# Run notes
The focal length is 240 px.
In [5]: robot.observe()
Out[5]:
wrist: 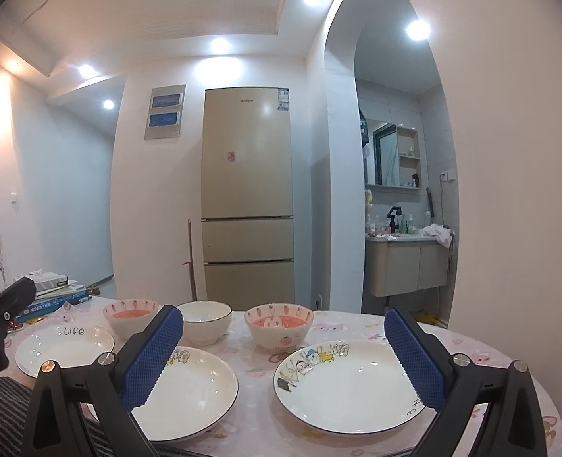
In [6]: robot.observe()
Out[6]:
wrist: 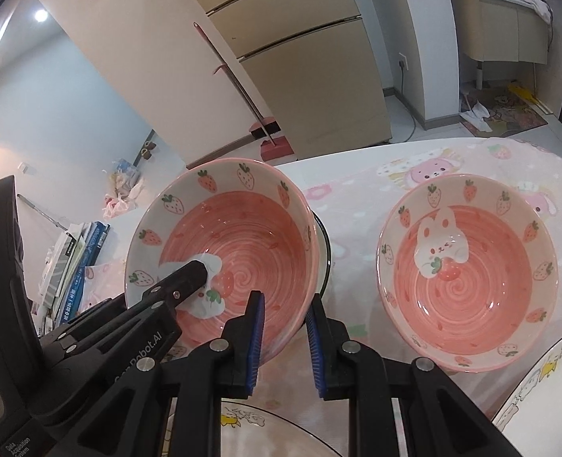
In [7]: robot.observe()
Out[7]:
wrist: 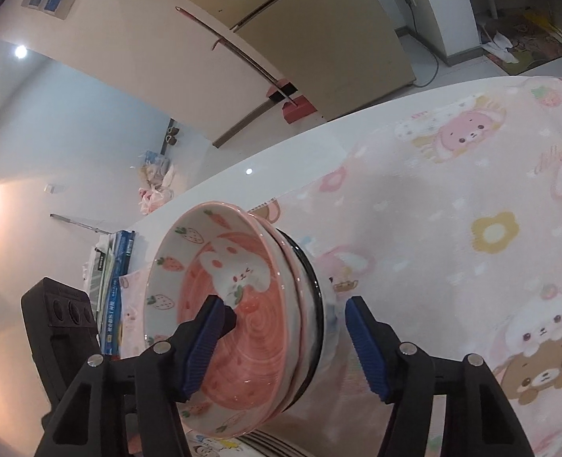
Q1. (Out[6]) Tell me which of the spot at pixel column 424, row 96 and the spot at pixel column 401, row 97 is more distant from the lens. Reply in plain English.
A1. The spot at pixel column 401, row 97 is further away.

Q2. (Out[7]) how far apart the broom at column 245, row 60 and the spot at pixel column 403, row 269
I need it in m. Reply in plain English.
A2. I get 1.24 m.

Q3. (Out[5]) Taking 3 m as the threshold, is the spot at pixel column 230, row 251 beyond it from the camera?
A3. No.

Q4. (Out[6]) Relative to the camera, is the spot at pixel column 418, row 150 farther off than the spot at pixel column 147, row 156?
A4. No.

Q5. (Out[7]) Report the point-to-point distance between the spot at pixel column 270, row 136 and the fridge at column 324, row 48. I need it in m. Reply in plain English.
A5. Roughly 0.76 m in a straight line.

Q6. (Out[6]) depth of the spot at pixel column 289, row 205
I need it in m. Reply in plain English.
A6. 0.13 m.

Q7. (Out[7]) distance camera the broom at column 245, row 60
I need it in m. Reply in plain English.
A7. That's 0.99 m.

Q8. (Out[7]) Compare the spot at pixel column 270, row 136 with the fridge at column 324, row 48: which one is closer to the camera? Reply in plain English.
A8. The fridge at column 324, row 48 sits closer.

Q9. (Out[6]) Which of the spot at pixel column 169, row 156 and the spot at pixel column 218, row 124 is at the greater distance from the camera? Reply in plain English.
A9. The spot at pixel column 169, row 156 is further.

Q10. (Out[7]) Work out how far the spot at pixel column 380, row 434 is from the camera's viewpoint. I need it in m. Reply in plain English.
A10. The depth is 0.10 m.

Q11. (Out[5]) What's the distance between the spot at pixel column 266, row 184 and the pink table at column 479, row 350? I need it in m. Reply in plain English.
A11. Just about 1.25 m.

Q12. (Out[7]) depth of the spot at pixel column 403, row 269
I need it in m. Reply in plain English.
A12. That's 0.14 m.

